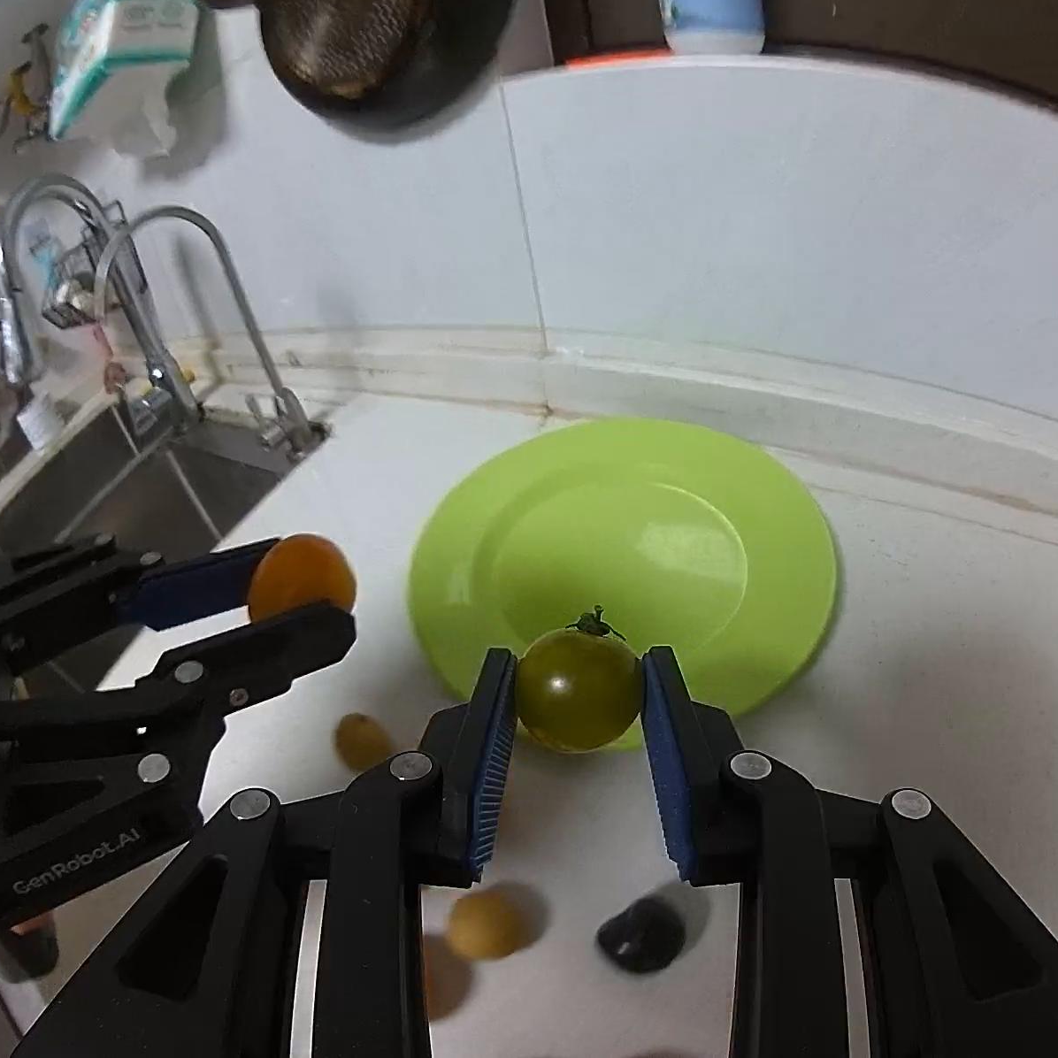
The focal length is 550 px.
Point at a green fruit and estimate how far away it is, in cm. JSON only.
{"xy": [578, 680], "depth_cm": 10.6}
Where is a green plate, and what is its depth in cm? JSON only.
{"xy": [701, 544], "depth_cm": 28.2}
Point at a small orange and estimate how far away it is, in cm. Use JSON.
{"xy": [302, 569], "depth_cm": 13.5}
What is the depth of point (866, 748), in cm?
19.2
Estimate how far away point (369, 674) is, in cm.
25.2
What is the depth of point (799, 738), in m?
0.20
